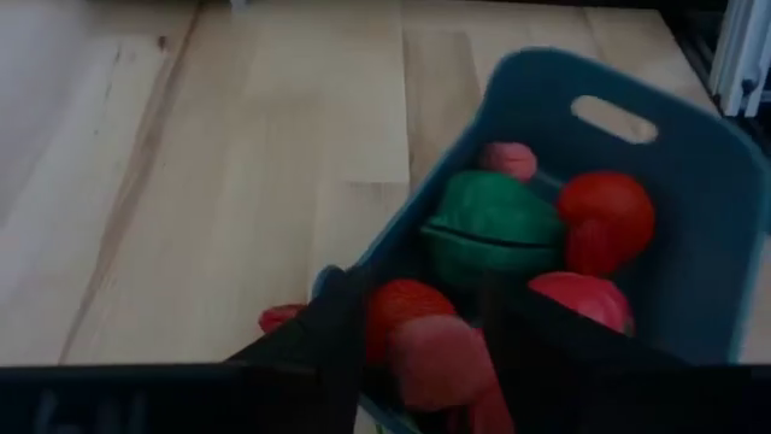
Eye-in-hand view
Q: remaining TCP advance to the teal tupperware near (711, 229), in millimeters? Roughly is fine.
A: 36 millimeters
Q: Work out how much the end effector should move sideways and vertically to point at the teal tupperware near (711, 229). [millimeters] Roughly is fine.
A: right 108 millimeters and up 4 millimeters
